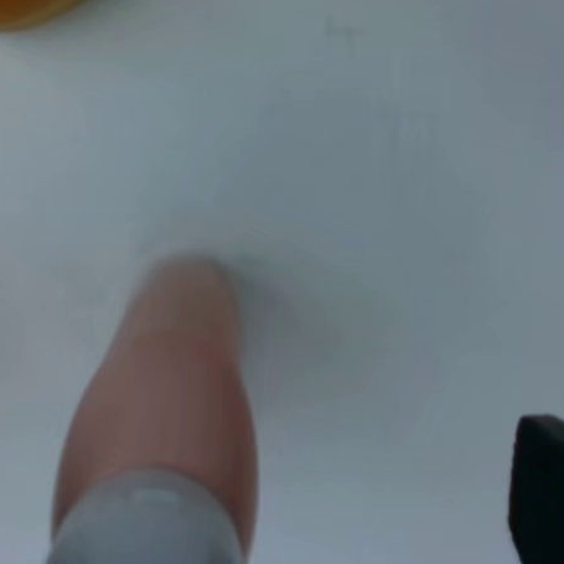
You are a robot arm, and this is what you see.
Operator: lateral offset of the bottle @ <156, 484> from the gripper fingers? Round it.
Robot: left: 1 centimeter
